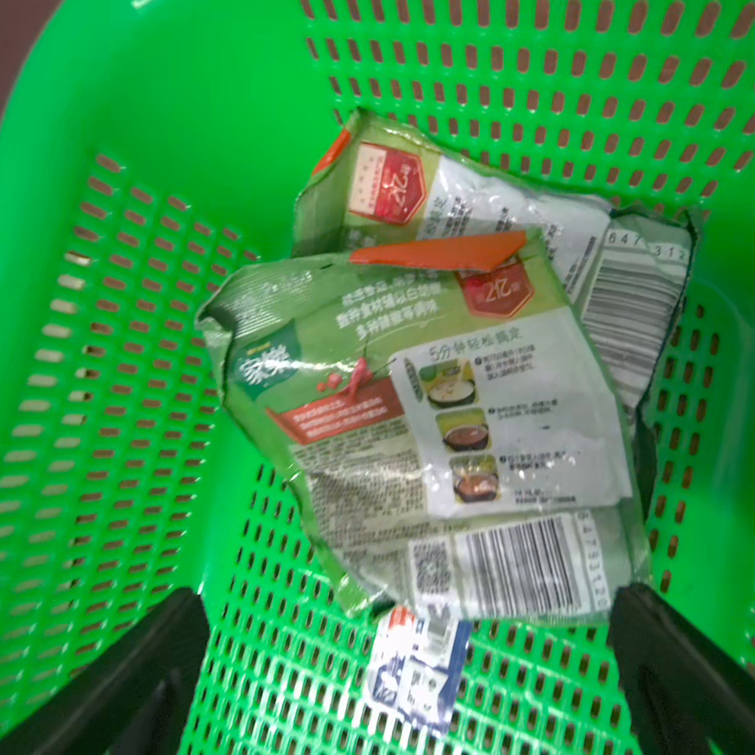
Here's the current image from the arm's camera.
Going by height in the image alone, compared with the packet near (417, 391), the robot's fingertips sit lower.
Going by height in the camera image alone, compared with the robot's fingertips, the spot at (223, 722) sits lower.
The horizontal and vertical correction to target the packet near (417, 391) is 0.001 m to the right and 0.025 m up.
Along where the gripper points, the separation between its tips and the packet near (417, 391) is 0.051 m.
